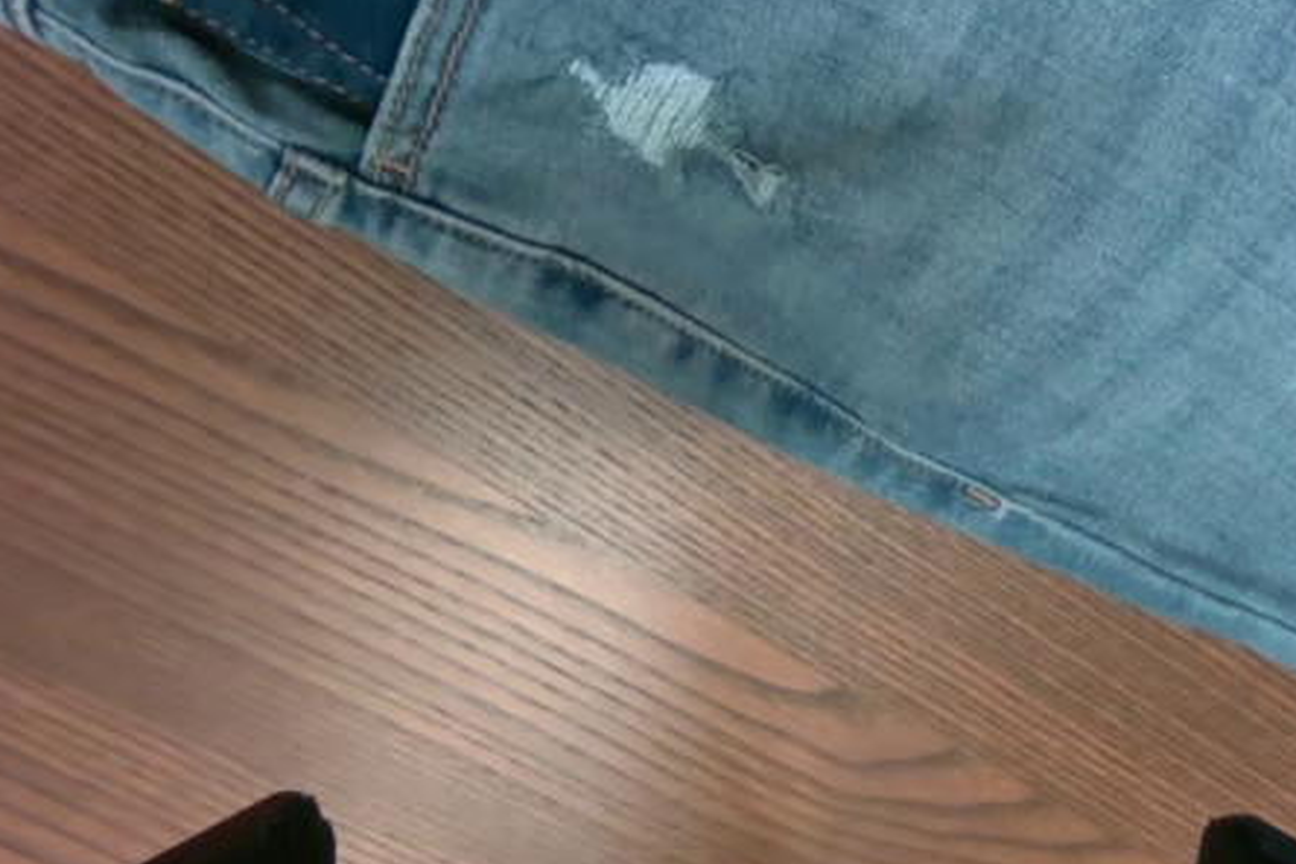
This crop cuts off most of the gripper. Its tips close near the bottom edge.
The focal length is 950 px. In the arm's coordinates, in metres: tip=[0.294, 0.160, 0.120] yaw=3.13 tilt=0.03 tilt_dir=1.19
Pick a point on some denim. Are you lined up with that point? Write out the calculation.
Denim: pixel (1186, 272)
Spot straight below the gripper: (774, 393)
Gap right in the image ≈ 0.086 m
Gap up in the image ≈ 0.028 m
Image right, in the arm's axes = (cos(yaw), sin(yaw)) = (cos(3.13), sin(3.13)) = (-1.000, 0.012)
Image up, in the arm's axes = (-sin(yaw), cos(yaw)) = (-0.012, -1.000)
Move = gap right × image right + gap up × image up = 0.086 × (-1.000, 0.012) + 0.028 × (-0.012, -1.000) = (-0.086, -0.027) m
New position = tip + move = (0.294, 0.160) + (-0.086, -0.027) = (0.208, 0.133) m
Distance to move = √((-0.086)² + (-0.027)²) = 0.090 m
Lined up (within 0.02 m)? 0.090 ≥ 0.02, so no
